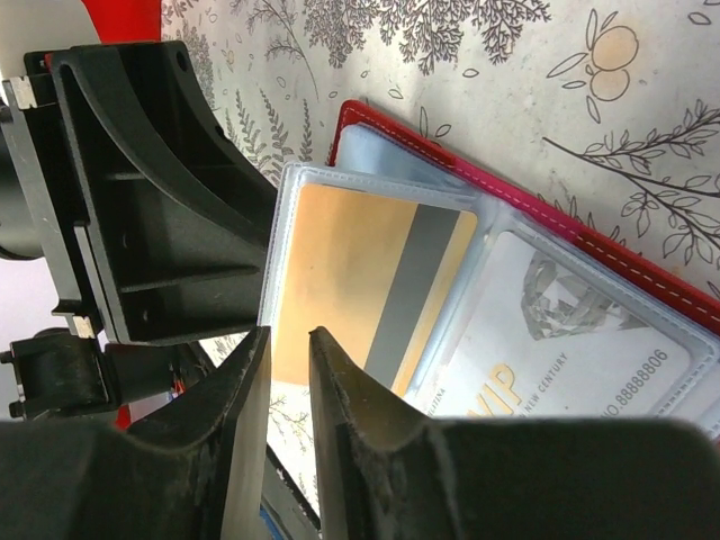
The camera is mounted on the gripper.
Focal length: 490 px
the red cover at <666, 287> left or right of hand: right
